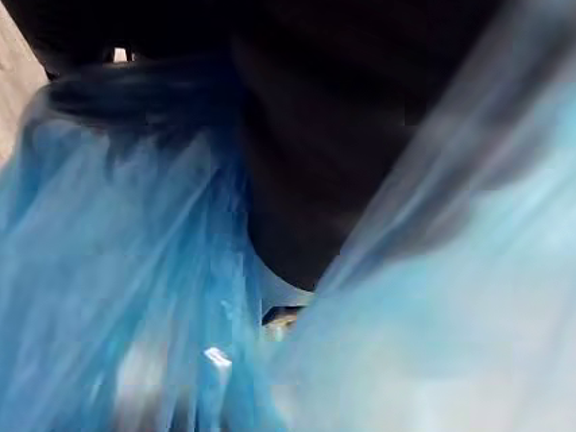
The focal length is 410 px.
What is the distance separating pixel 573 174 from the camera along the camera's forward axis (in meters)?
0.08

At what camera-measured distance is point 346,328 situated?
89 mm

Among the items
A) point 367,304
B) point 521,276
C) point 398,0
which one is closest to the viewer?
point 398,0

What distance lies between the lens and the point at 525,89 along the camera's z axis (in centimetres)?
5.9

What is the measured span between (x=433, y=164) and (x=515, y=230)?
0.105ft

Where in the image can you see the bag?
(91, 355)

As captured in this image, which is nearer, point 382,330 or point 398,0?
point 398,0

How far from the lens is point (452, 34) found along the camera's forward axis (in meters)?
0.05

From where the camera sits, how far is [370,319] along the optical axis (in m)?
0.09

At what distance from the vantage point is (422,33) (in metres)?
0.05

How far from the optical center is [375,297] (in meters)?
0.09

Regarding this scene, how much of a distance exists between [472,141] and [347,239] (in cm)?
2.4

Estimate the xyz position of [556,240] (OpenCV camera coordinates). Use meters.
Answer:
(0.073, 0.007, 0.116)

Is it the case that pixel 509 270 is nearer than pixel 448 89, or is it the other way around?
pixel 448 89

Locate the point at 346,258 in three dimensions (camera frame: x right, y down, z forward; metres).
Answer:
(0.010, 0.008, 0.075)

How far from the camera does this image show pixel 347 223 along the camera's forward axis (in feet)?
0.22

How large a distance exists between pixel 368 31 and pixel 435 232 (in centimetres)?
4.2

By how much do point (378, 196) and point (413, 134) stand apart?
0.01 meters
